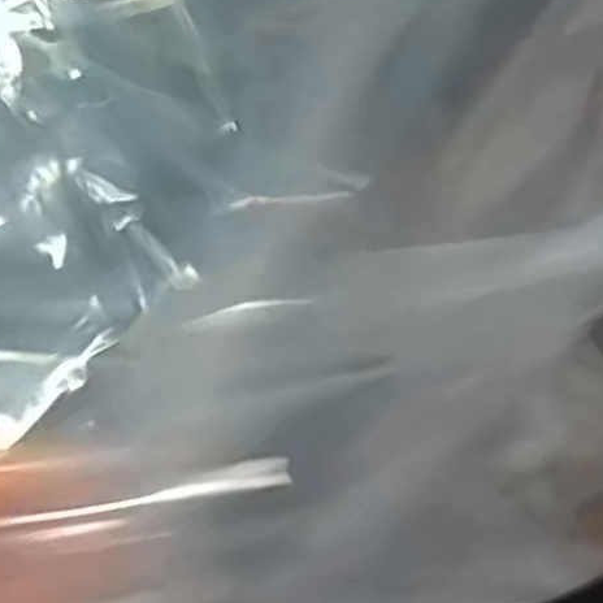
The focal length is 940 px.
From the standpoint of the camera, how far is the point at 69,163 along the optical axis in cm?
39.1

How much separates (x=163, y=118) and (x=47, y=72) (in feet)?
0.190

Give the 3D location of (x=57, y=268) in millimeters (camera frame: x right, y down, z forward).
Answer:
(-97, -14, 373)

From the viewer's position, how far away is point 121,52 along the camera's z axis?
399 mm

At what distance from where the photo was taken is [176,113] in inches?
15.25

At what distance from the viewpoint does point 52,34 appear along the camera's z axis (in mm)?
402

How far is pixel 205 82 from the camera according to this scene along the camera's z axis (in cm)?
38.5

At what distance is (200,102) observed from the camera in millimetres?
385

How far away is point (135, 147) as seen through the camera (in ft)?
1.274

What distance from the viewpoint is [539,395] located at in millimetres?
601

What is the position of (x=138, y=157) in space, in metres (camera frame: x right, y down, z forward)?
(-0.068, -0.060, 0.387)

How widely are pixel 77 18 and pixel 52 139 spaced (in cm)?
5.6

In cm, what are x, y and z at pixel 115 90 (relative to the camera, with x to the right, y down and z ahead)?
(-8.0, -9.1, 39.6)

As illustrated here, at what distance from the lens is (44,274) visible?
0.371m
